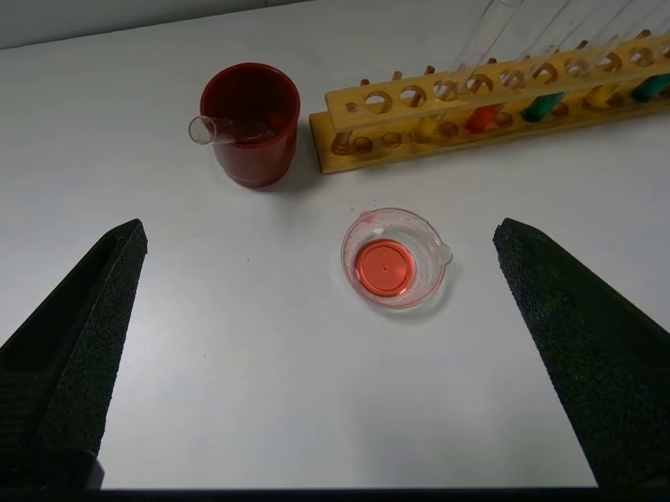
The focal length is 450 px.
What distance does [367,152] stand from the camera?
0.450m

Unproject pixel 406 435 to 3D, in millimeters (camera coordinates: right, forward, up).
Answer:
(59, 388, -156)

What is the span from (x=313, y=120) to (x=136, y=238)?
0.368 m

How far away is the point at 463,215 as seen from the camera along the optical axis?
45.6 centimetres

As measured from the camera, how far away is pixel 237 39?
488mm

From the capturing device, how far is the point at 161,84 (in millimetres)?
467

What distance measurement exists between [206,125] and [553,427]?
38.5 centimetres

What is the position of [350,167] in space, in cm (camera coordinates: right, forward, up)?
(1.4, 44.8, 8.2)

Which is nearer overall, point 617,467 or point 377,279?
point 617,467

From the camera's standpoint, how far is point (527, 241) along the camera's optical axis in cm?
11.2

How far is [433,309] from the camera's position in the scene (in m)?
0.425

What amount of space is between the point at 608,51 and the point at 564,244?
0.172 m

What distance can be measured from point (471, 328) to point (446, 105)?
0.197m

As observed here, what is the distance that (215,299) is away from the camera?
0.410 metres

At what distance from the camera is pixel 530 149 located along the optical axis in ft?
1.584

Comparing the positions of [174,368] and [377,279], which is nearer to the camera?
[174,368]

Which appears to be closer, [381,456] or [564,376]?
[564,376]

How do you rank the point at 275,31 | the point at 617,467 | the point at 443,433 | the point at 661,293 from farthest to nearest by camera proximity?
the point at 275,31
the point at 661,293
the point at 443,433
the point at 617,467

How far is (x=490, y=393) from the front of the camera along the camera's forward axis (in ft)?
1.332

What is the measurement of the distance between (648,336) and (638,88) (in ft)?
1.632

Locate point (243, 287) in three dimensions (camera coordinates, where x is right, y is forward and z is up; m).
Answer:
(-0.086, 0.415, -0.034)

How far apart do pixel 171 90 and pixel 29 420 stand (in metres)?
0.468

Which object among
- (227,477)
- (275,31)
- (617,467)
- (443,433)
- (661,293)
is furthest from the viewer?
(275,31)
